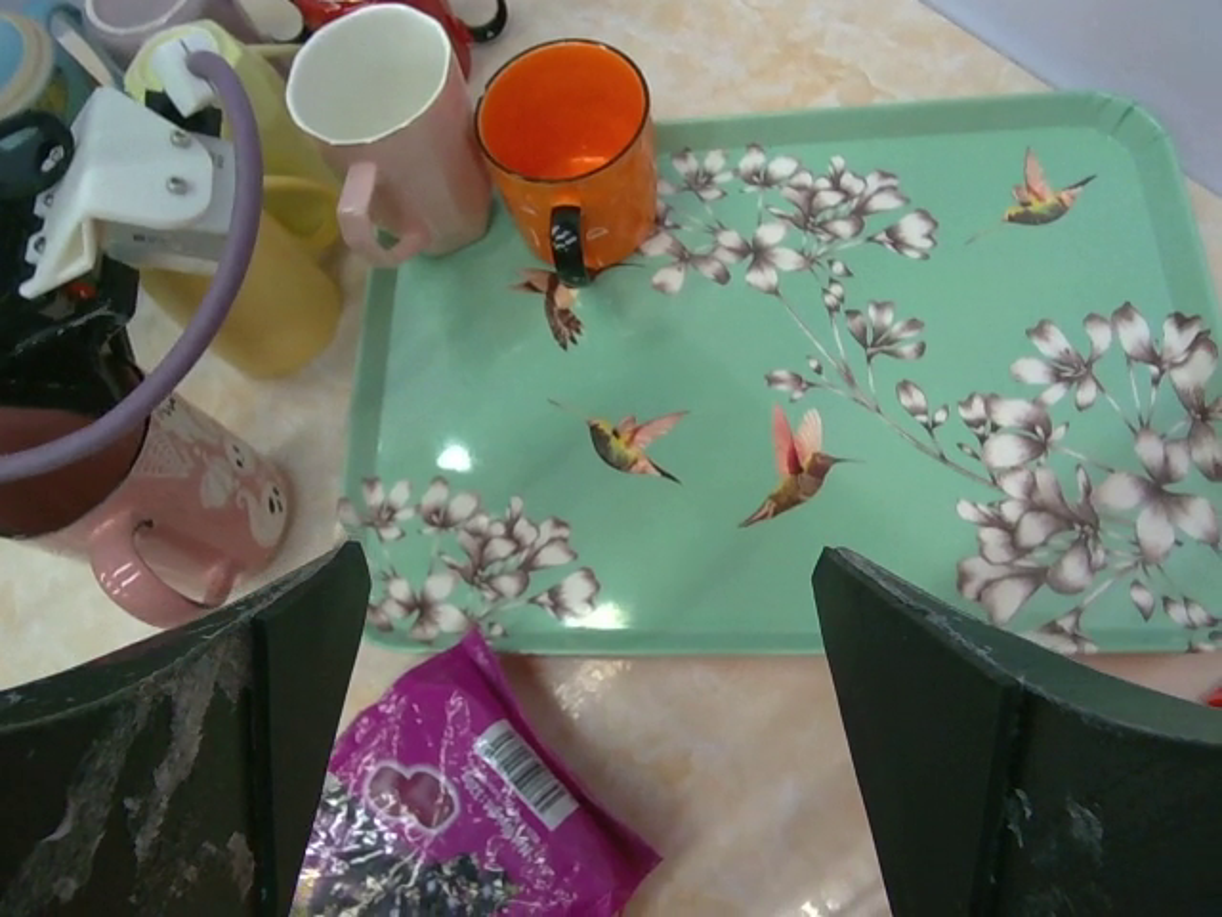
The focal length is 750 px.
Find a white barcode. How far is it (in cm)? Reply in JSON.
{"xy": [506, 753], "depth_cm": 30.1}
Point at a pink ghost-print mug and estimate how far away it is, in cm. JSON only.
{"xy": [188, 520], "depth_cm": 32.5}
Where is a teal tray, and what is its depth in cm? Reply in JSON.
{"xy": [1012, 373], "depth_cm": 38.5}
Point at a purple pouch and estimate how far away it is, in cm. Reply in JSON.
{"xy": [451, 816], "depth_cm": 29.5}
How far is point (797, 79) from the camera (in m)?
0.464
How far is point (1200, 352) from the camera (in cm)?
37.7
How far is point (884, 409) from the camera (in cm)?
38.7
